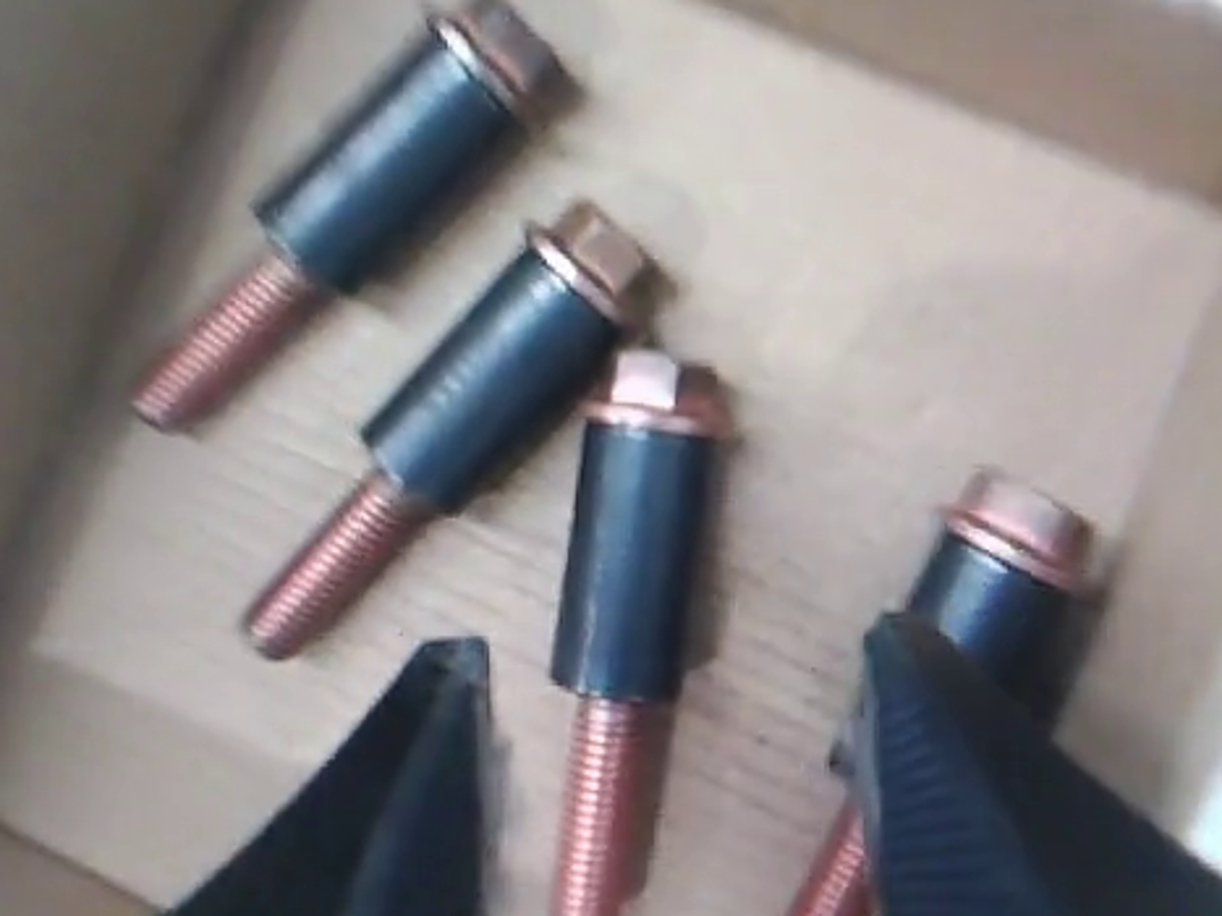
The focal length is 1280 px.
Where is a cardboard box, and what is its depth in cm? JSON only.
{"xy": [982, 200], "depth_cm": 16.3}
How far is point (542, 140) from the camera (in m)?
0.167
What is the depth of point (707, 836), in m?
0.163
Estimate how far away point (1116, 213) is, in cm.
16.2
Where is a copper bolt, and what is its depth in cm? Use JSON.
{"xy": [273, 299], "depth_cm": 16.1}
